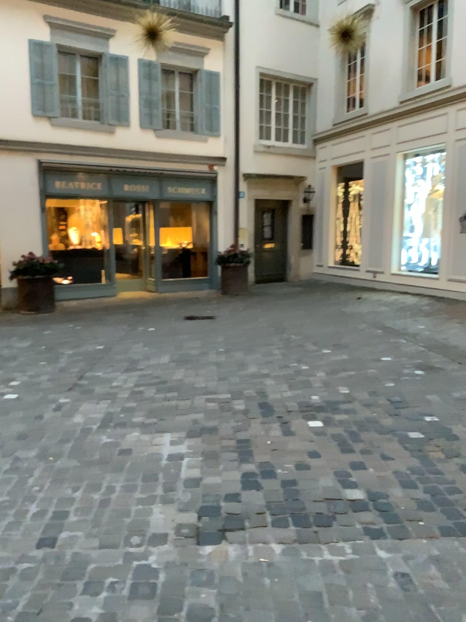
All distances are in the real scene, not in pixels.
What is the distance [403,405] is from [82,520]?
2436 mm

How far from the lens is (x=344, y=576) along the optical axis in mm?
2033

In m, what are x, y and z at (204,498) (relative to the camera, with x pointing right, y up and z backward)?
(-0.14, -0.98, -2.62)

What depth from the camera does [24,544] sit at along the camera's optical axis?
2252 mm

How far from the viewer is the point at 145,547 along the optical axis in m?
2.22

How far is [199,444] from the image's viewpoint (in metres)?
3.24

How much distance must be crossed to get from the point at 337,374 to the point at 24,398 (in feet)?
8.70

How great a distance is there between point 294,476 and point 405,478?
0.60 m

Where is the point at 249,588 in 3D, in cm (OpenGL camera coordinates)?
(7, -108, -197)

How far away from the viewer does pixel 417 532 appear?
2332 millimetres

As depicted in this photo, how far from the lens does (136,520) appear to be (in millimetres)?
2420

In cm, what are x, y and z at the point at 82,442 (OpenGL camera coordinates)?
(-94, -87, -327)

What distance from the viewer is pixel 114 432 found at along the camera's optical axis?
3416 millimetres

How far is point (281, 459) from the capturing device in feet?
9.99

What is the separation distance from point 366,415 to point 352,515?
1.30 metres

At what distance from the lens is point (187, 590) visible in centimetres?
195
